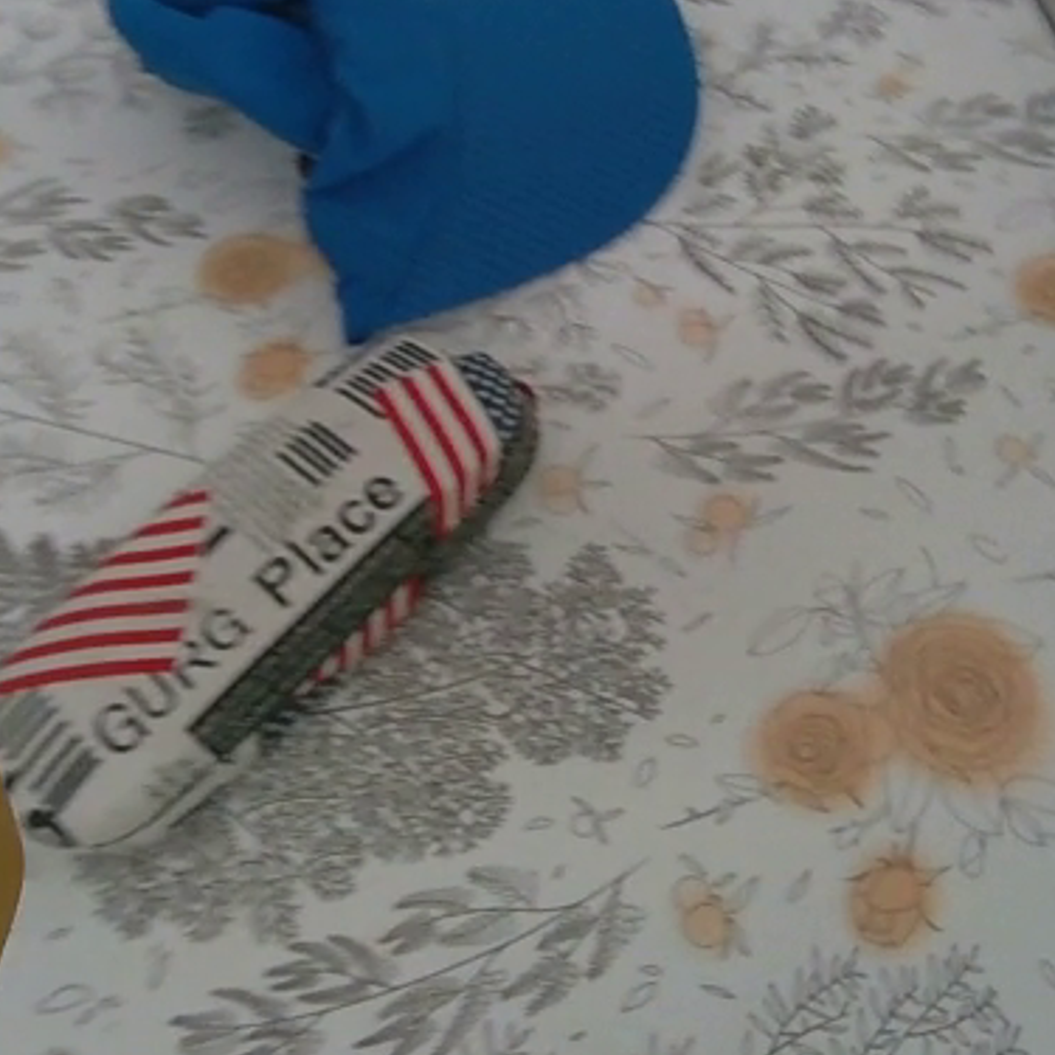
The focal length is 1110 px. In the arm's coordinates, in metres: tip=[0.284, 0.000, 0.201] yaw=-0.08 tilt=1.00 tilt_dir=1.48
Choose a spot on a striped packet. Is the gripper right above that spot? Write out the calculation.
Striped packet: at (260, 580)
Going straight down, the gripper lands at: (558, 972)
Error right in the picture: about -0.072 m
Error up in the picture: about 0.082 m
Picture right, in the arm's axes = (cos(yaw), sin(yaw)) = (cos(-0.08), sin(-0.08)) = (0.997, -0.080)
Picture up, in the arm's axes = (-sin(yaw), cos(yaw)) = (0.080, 0.997)
Move = error right * picture right + error up * picture up = -0.072 * (0.997, -0.080) + 0.082 * (0.080, 0.997) = (-0.065, 0.088) m
Goal = tip + move = (0.284, 0.000) + (-0.065, 0.088) = (0.219, 0.088) m
Distance to move = sqrt((-0.065)^2 + 0.088^2) = 0.109 m
Lined up (within 0.02 m)? 0.109 >= 0.02, so no
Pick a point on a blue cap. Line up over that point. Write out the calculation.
Blue cap: at (454, 88)
Going straight down, the gripper lands at: (558, 972)
Error right in the picture: about -0.033 m
Error up in the picture: about 0.231 m
Picture right, in the arm's axes = (cos(yaw), sin(yaw)) = (cos(-0.08), sin(-0.08)) = (0.997, -0.080)
Picture up, in the arm's axes = (-sin(yaw), cos(yaw)) = (0.080, 0.997)
Move = error right * picture right + error up * picture up = -0.033 * (0.997, -0.080) + 0.231 * (0.080, 0.997) = (-0.014, 0.233) m
Goal = tip + move = (0.284, 0.000) + (-0.014, 0.233) = (0.270, 0.233) m
Distance to move = sqrt((-0.014)^2 + 0.233^2) = 0.233 m
Lined up already (within 0.02 m)? 0.233 >= 0.02, so no
